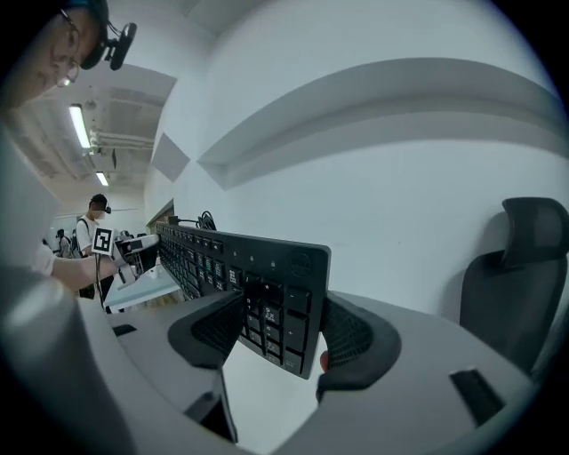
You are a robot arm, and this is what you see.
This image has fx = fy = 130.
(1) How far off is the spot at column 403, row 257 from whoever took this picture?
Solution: approximately 29.9 centimetres
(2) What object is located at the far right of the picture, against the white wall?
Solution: A black office chair
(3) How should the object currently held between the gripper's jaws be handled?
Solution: Grip it firmly but gently by its edges, avoiding pressure on the keys, and keep it level while lowering it.
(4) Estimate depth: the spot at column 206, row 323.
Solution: approximately 6.1 centimetres
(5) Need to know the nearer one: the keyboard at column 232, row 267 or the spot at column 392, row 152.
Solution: the keyboard at column 232, row 267
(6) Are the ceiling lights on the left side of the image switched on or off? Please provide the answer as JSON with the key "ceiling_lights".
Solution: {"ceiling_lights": "on"}
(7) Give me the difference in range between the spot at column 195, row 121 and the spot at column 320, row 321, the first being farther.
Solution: approximately 45.5 centimetres
